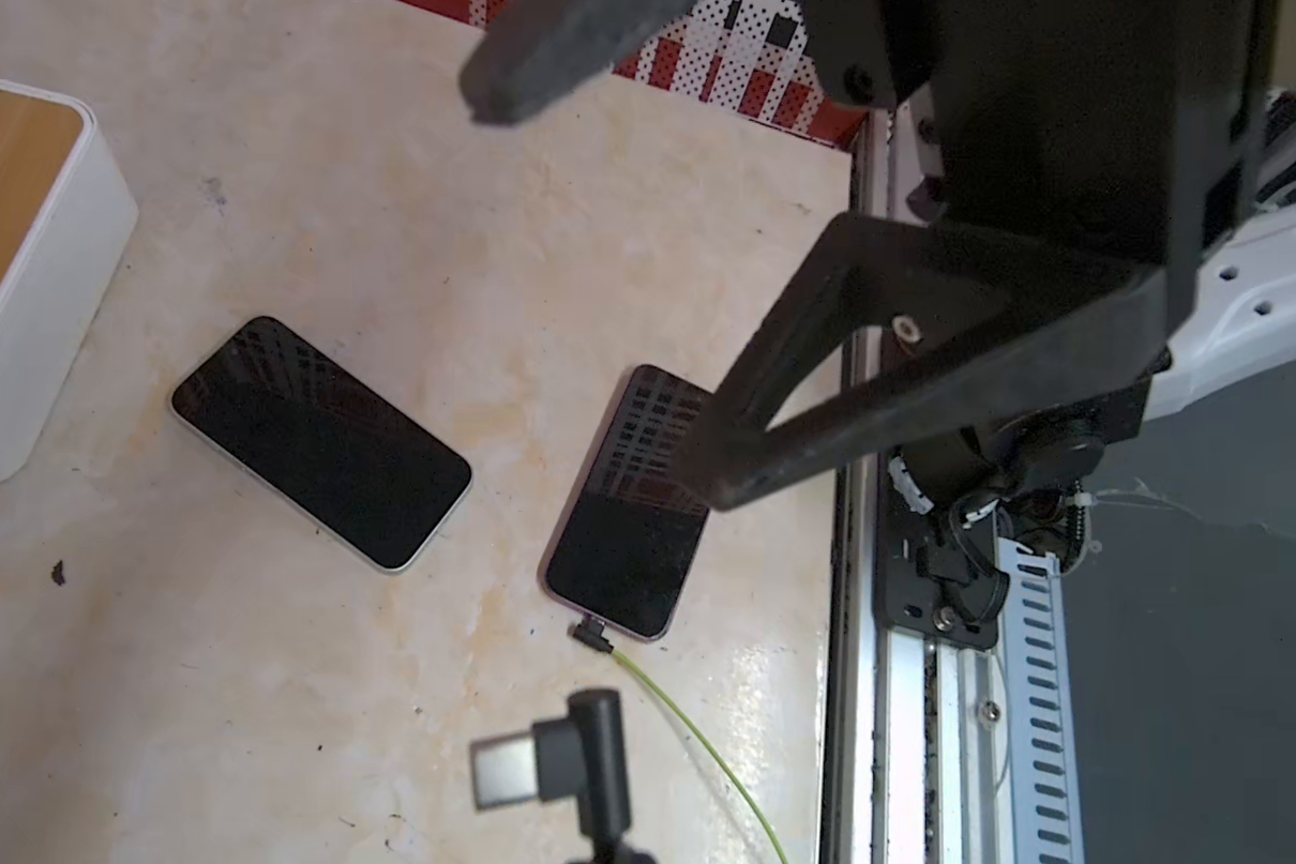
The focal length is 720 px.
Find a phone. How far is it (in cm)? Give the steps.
Position in the image: (267, 399)
Opposite edges: (211, 356), (438, 526)
Apparent size = √((438 - 211)² + (526 - 356)²) = 284 px
Actual size ≈ 14.7 cm
Depth = focal length · actual size / apparent size = 720 · 14.7 / 284 = 37.3 cm
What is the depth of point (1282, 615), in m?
0.456
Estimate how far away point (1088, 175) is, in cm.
11.7
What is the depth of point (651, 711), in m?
0.364
